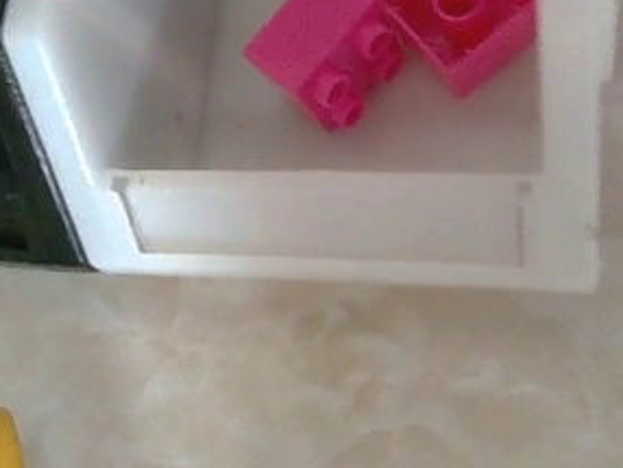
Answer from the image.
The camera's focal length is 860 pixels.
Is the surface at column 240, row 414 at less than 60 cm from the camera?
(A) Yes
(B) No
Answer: A
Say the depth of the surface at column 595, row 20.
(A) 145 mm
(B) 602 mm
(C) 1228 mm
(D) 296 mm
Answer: A
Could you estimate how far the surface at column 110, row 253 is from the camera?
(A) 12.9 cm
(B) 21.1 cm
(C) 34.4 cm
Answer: B
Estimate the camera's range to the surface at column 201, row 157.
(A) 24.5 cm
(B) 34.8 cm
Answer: A
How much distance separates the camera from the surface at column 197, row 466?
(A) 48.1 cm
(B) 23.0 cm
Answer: B
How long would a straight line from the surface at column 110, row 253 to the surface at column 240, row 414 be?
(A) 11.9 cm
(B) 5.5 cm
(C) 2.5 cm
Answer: B
